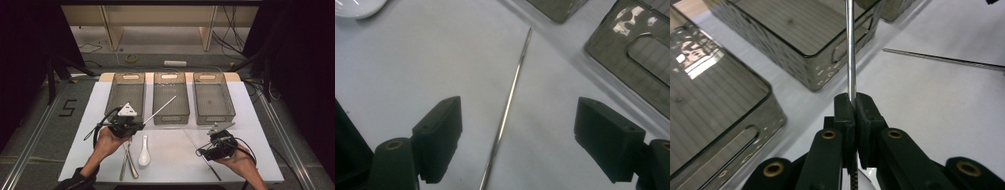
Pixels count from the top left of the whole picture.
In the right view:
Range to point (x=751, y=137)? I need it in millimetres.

195

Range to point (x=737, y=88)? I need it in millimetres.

233

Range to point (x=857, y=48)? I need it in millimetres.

256

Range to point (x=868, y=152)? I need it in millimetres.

77

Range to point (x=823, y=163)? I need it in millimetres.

56

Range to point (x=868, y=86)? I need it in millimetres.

243

